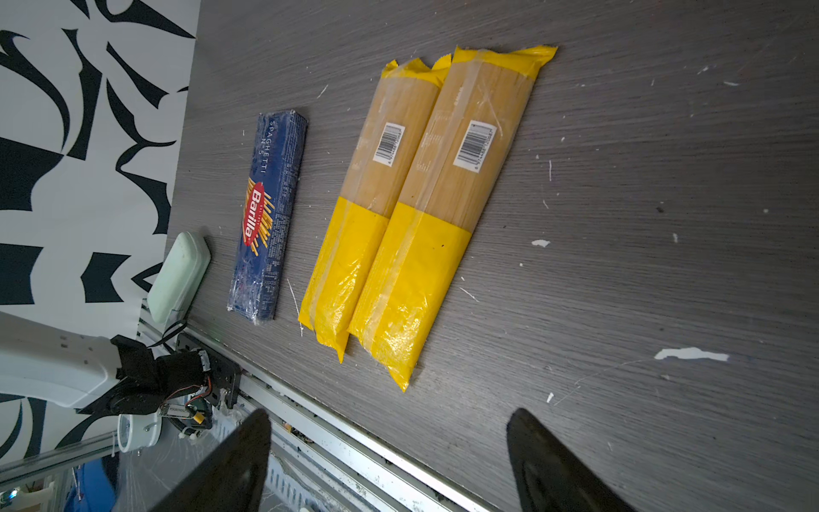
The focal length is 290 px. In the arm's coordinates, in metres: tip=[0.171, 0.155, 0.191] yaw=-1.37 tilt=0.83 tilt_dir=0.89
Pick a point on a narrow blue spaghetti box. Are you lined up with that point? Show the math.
Narrow blue spaghetti box: pixel (280, 126)
Spot straight below the gripper: (511, 347)
Gap right in the image ≈ -0.274 m
Gap up in the image ≈ 0.259 m
Image right, in the arm's axes = (cos(yaw), sin(yaw)) = (cos(-1.37), sin(-1.37)) = (0.199, -0.980)
Image up, in the arm's axes = (-sin(yaw), cos(yaw)) = (0.980, 0.199)
Move = gap right · image right + gap up · image up = -0.274 · (0.199, -0.980) + 0.259 · (0.980, 0.199) = (0.199, 0.320) m
Target = tip + move = (0.171, 0.155) + (0.199, 0.320) = (0.370, 0.475) m
Distance to move = √(0.199² + 0.320²) = 0.377 m
Lined up (within 0.02 m)? 0.377 ≥ 0.02, so no
